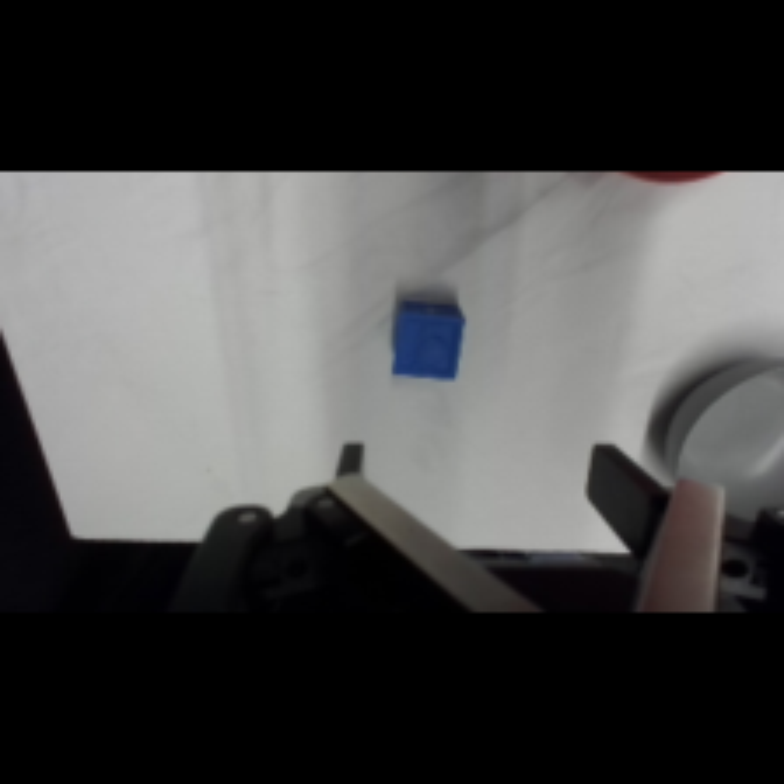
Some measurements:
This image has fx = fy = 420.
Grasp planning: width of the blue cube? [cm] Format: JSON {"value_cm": 5.4}
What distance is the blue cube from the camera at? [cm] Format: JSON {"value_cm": 36.1}
